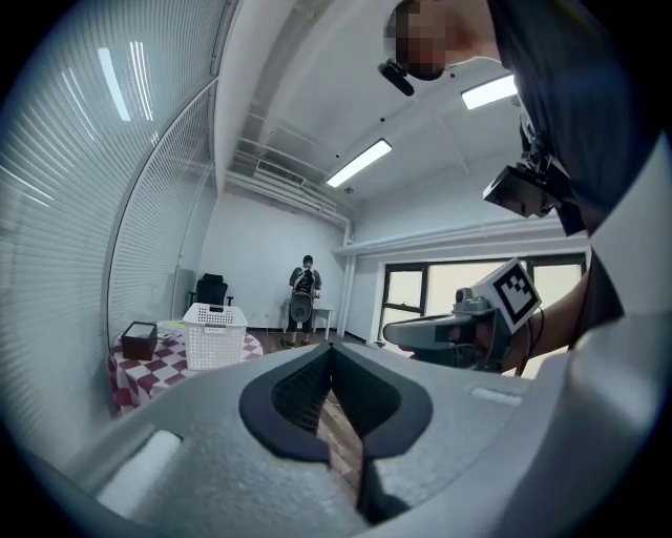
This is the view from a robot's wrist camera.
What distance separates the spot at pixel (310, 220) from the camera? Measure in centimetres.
371.1
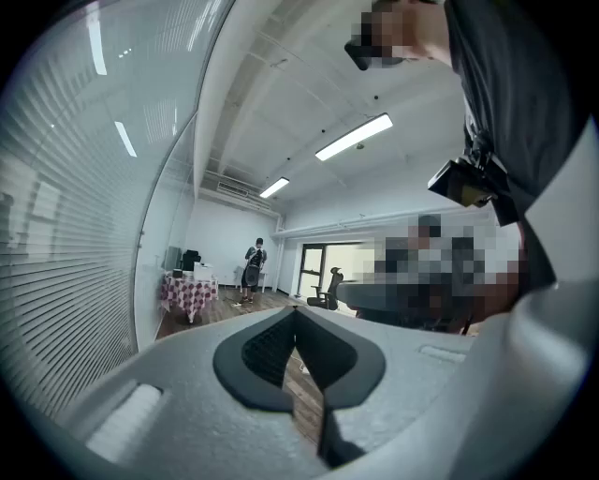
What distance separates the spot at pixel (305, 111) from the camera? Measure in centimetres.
186.7
